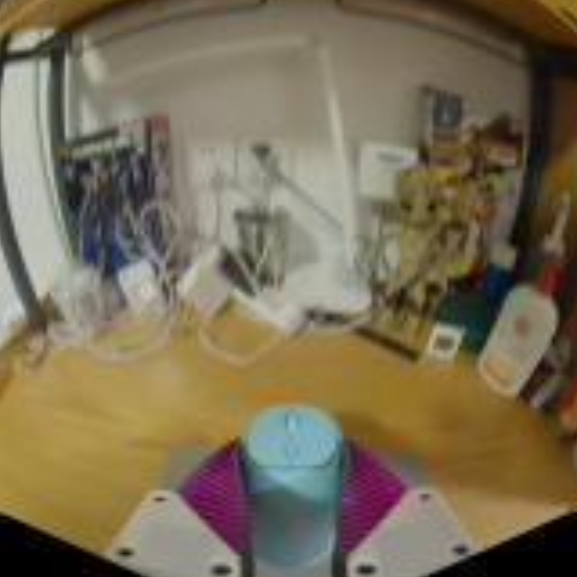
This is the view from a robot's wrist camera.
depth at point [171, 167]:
19.4 inches.
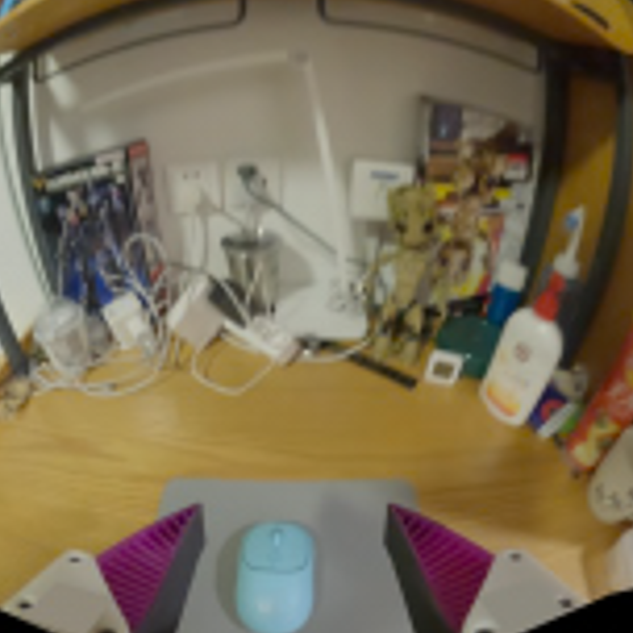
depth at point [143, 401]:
16.9 inches.
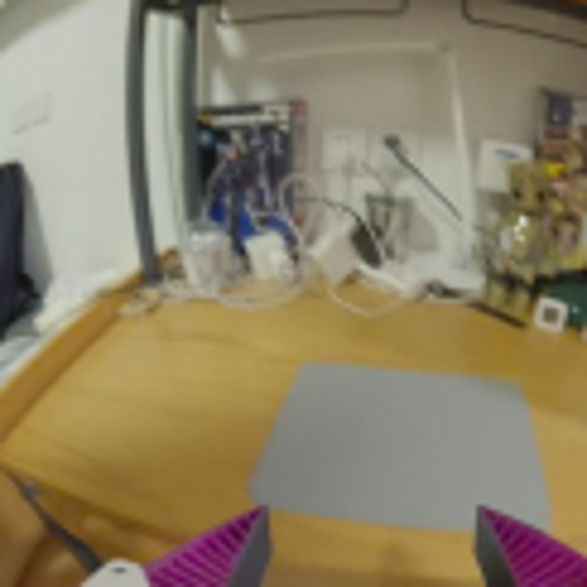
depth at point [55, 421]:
17.0 inches.
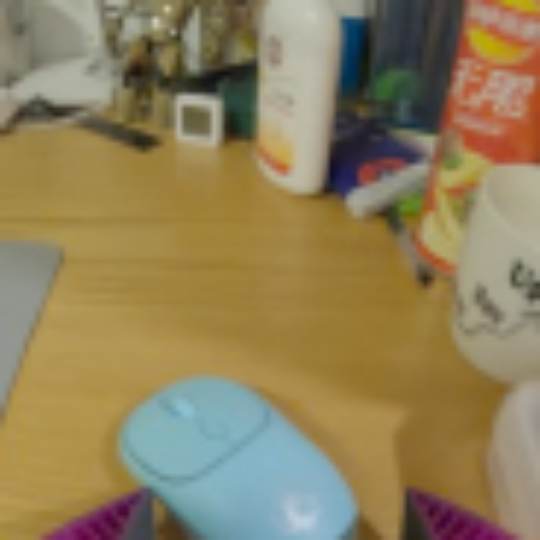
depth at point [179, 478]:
7.1 inches.
